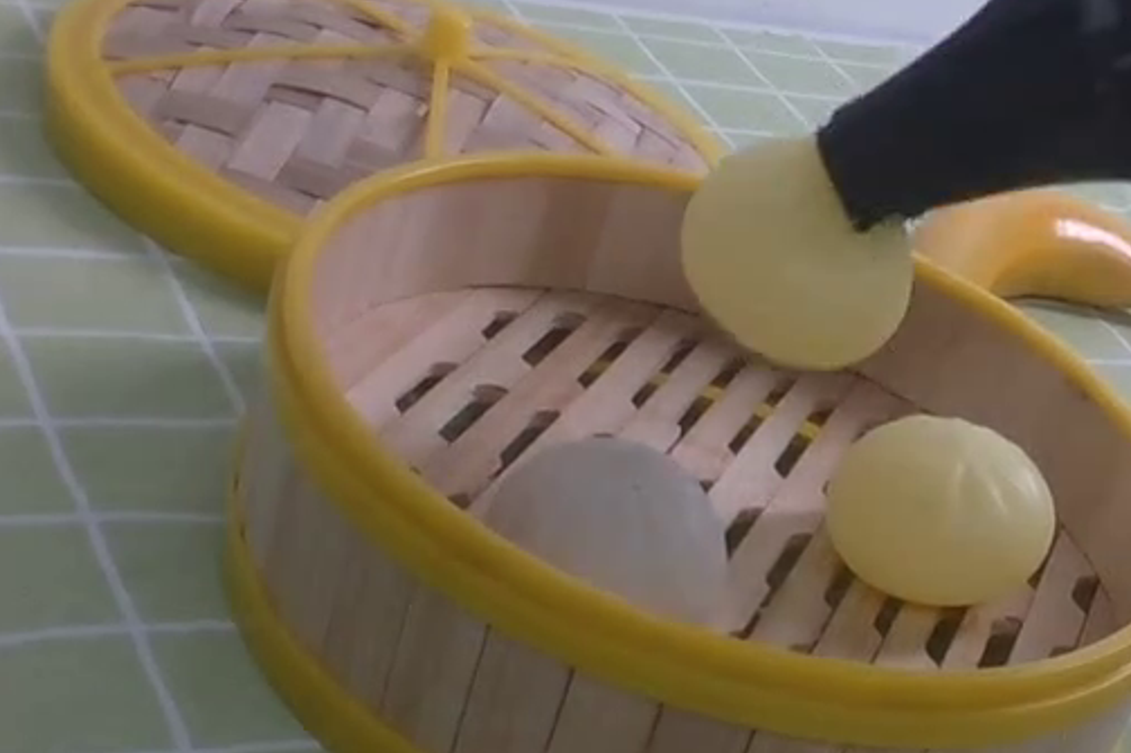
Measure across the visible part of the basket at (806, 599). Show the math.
Actual span: about 18.8 cm
Edge pixels: (269, 398), (1128, 720)
Span in pixels = sqrt((1128 - 269)^2 + (720 - 398)^2) = 917 px
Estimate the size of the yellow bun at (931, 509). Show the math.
Actual span: about 5.2 cm
Edge pixels: (830, 484), (1050, 539)
Span in pixels = sqrt((1050 - 830)^2 + (539 - 484)^2) = 227 px
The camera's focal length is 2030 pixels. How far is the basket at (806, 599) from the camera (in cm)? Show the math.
Depth = focal length * actual span / span in pixels = 2030 * 18.8 / 917 = 41.6 cm
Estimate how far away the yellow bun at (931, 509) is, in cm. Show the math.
Depth = focal length * actual span / span in pixels = 2030 * 5.2 / 227 = 46.5 cm
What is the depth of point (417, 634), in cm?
38.5
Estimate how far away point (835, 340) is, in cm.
48.2
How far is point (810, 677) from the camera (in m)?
0.374
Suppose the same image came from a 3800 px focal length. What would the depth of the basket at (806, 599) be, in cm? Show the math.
Depth = focal length * actual span / span in pixels = 3800 * 18.8 / 917 = 77.9 cm
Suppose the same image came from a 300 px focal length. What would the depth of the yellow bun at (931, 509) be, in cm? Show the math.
Depth = focal length * actual span / span in pixels = 300 * 5.2 / 227 = 6.9 cm
